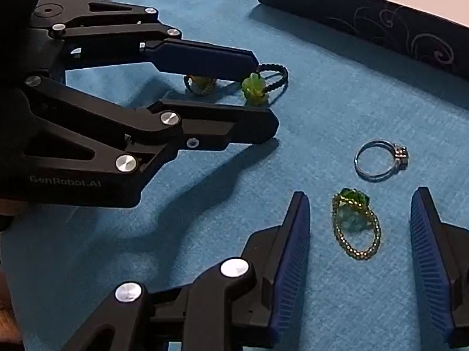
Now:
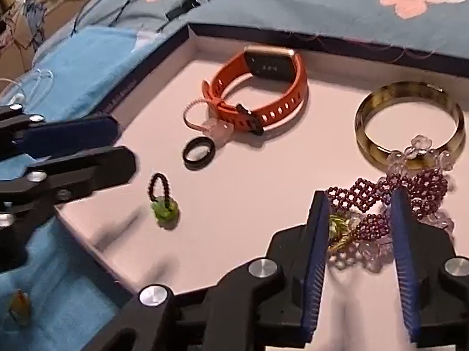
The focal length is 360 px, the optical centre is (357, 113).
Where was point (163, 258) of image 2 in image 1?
hidden
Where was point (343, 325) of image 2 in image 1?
out of view
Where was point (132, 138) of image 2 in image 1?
out of view
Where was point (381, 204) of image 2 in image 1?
out of view
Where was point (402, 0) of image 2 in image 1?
out of view
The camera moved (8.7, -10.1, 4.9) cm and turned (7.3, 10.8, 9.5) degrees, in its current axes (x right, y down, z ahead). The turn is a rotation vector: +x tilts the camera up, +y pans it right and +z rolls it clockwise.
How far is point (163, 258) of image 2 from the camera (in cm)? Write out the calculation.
Match in image 1: hidden, so can't triangulate
Depth ≈ 15.8 cm
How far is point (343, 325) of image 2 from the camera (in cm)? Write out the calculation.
Match in image 1: out of view, so can't triangulate
Depth ≈ 13.2 cm
